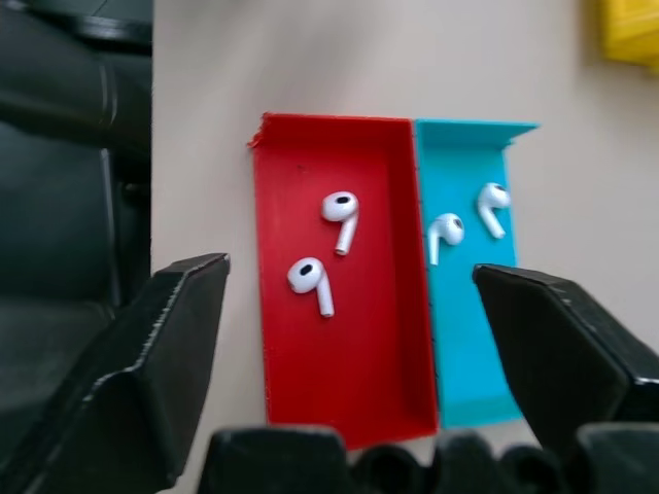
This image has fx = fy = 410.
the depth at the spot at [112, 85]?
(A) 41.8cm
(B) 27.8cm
A

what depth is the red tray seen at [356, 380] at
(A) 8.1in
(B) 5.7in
A

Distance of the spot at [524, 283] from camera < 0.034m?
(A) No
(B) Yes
A

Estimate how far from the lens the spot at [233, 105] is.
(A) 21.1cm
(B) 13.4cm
A

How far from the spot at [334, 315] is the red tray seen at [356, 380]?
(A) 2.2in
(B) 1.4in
B

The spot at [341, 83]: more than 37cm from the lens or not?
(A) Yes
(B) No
B

